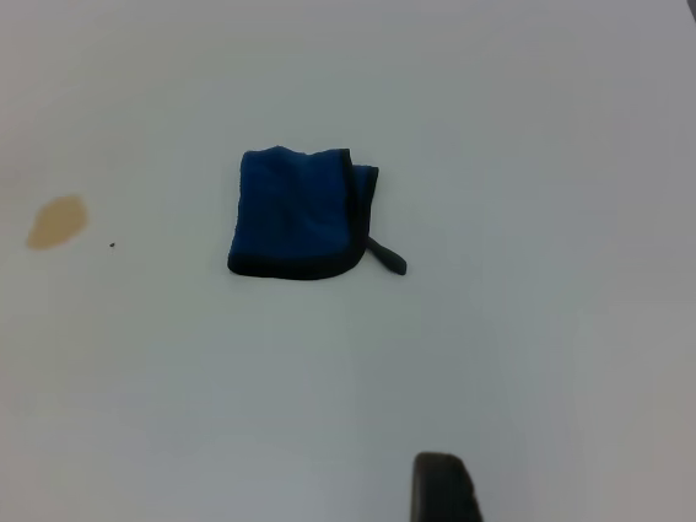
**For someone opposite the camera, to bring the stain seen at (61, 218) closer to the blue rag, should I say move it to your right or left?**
left

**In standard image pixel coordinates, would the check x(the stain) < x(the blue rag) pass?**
yes

